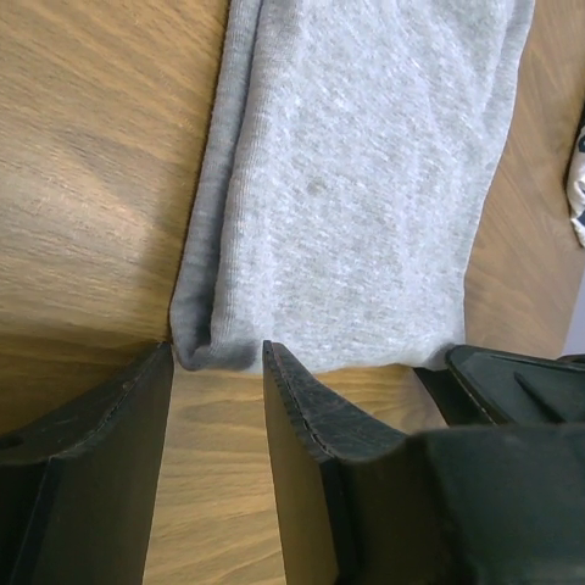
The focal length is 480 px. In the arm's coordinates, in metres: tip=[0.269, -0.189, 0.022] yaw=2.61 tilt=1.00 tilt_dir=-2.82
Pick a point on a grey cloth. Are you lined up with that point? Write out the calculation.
Grey cloth: pixel (361, 116)
Spot straight below the gripper: (215, 351)
Gap right in the image ~ 0.083 m
Gap up in the image ~ 0.079 m
Image right, in the arm's axes = (cos(yaw), sin(yaw)) = (cos(2.61), sin(2.61)) = (-0.862, 0.507)
Image up, in the arm's axes = (-sin(yaw), cos(yaw)) = (-0.507, -0.862)
Move = gap right * image right + gap up * image up = 0.083 * (-0.862, 0.507) + 0.079 * (-0.507, -0.862) = (-0.112, -0.026) m
New position = tip + move = (0.269, -0.189) + (-0.112, -0.026) = (0.157, -0.215) m
Length of the move = sqrt((-0.112)**2 + (-0.026)**2) = 0.115 m
Lined up (within 0.02 m)? 0.115 >= 0.02, so no
